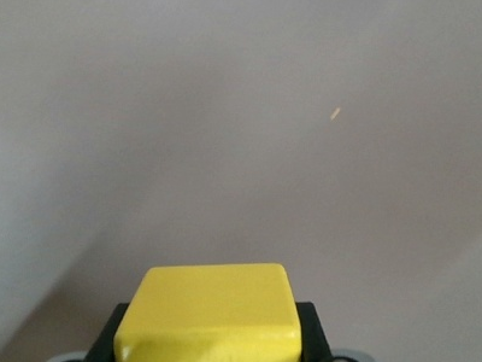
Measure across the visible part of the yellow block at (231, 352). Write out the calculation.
Physical size ≈ 4.8 cm
Endpoints: (116, 352), (299, 352)
Size in the image = 299 - 116 = 183 px
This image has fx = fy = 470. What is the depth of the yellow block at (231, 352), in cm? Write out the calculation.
Depth = focal length · physical size / size in the image = 470 · 4.8 / 183 = 12.3 cm
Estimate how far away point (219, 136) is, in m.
0.423
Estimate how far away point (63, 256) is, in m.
0.434
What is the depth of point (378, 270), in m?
0.497
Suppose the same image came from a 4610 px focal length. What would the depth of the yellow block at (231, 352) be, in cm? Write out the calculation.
Depth = focal length · physical size / size in the image = 4610 · 4.8 / 183 = 120.9 cm
